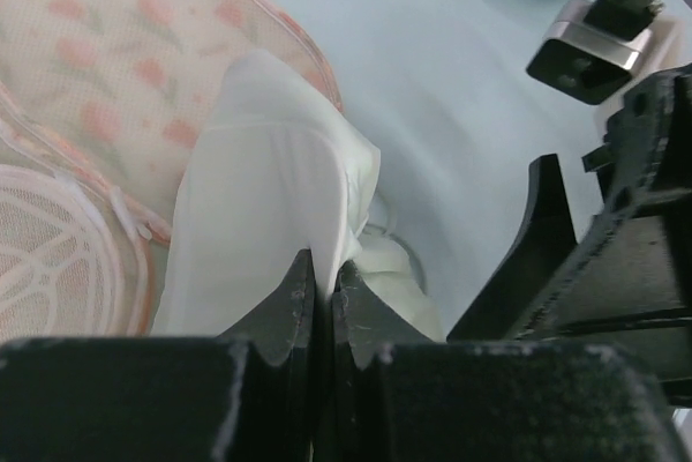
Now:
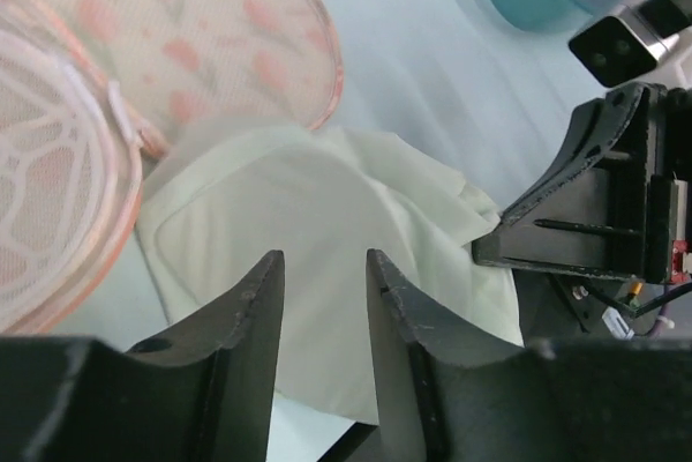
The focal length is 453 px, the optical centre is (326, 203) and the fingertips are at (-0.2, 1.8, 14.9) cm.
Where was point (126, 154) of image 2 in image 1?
[133, 252]
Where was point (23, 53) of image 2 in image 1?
[36, 183]
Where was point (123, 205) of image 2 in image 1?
[134, 303]
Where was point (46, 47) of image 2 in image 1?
[54, 171]
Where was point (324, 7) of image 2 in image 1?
[315, 44]
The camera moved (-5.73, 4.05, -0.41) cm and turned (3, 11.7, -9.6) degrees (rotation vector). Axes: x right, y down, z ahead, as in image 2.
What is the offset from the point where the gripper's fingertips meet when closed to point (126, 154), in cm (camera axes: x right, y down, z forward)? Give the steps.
Match in image 1: (133, 252)
Lens distortion: small
With the camera's turn undone = (133, 252) rotated by (-3, -11.7, 9.6) degrees = (2, 238)
Parallax in x = 2 - 126 = -124 px
Pixels from centre = 2 - 326 = -324 px
Depth = (focal length * move right - pixels from centre * move ahead) / parallax = (453 * (-5.73) - (-324) * (-0.41)) / (-124) = (-2595.69 - 132.84) / (-124) = -2728.53 / (-124) = 22.0 cm
Right of the camera = (x - centre x) * depth / focal length = (126 - 326) * 22.0 / 453 = -9.7 cm
Down from the camera = (y - centre y) * depth / focal length = (154 - 203) * 22.0 / 453 = -2.4 cm
Offset = (right, down, depth) - fingertips = (-9.7, -2.4, 22.0) - (-0.2, 1.8, 14.9) = (-9.5, -4.2, 7.1) cm
Between the fingers? no
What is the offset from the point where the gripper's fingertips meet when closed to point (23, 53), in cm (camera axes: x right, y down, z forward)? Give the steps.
Match in image 1: (36, 183)
Lens distortion: small
With the camera's turn undone = (36, 183) rotated by (-3, -11.7, 9.6) degrees = (-107, 140)
Parallax in x = -107 - 23 = -130 px
Pixels from centre = -107 - 326 = -433 px
Depth = (focal length * move right - pixels from centre * move ahead) / parallax = (453 * (-5.73) - (-433) * (-0.41)) / (-130) = (-2595.69 - 177.53) / (-130) = -2773.22 / (-130) = 21.3 cm
Right of the camera = (x - centre x) * depth / focal length = (23 - 326) * 21.3 / 453 = -14.2 cm
Down from the camera = (y - centre y) * depth / focal length = (53 - 203) * 21.3 / 453 = -7.1 cm
Offset = (right, down, depth) - fingertips = (-14.2, -7.1, 21.3) - (-0.2, 1.8, 14.9) = (-14.0, -8.9, 6.4) cm
Between the fingers? no
